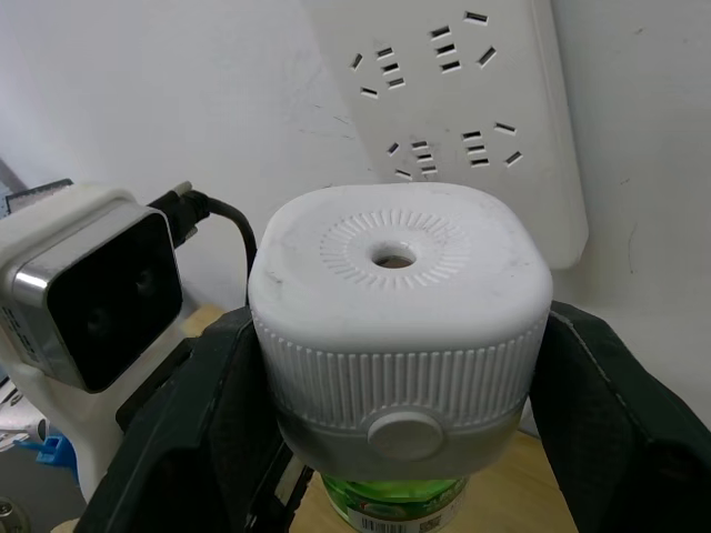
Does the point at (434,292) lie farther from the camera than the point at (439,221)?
no

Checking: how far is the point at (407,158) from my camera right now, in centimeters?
The camera is 19.1 centimetres from the point at (407,158).

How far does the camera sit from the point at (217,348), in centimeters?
About 7.6 centimetres.

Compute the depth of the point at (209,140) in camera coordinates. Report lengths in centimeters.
Around 36.4 centimetres.

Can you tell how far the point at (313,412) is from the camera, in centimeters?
Depth: 7.7 centimetres.

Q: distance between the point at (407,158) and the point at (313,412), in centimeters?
~14.0 centimetres

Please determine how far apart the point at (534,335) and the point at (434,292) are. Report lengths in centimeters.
About 1.9 centimetres, straight-line.

